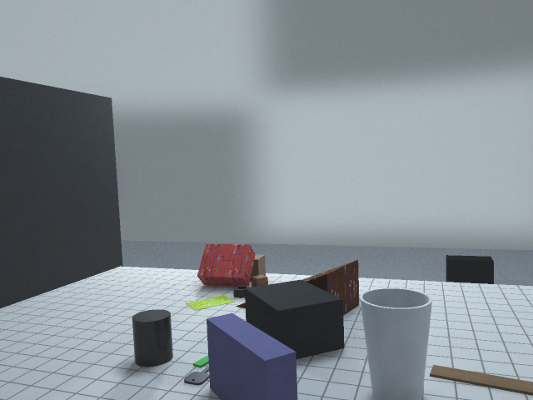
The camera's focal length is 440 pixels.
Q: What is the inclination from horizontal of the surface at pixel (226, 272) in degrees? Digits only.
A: 49
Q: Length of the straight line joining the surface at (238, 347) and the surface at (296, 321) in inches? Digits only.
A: 6.4
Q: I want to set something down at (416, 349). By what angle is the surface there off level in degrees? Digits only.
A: 84
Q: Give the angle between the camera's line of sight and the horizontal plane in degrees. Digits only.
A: 5
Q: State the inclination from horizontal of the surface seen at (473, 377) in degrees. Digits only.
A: 2
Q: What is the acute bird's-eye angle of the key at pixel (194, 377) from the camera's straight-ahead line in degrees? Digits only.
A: 23
